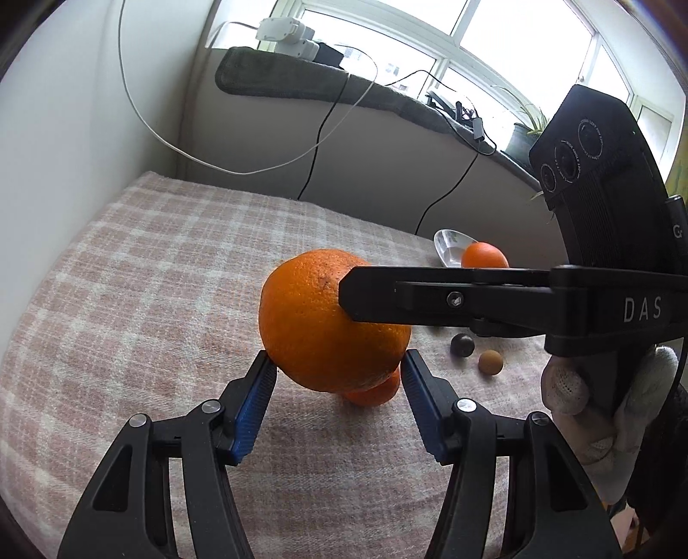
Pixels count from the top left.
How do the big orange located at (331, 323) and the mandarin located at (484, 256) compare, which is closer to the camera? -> the big orange
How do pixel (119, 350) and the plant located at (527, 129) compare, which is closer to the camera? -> pixel (119, 350)
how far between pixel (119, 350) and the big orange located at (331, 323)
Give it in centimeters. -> 15.0cm
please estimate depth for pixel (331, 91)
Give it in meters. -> 0.338m
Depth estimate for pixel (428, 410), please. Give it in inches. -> 3.1in
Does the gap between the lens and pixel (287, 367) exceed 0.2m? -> no
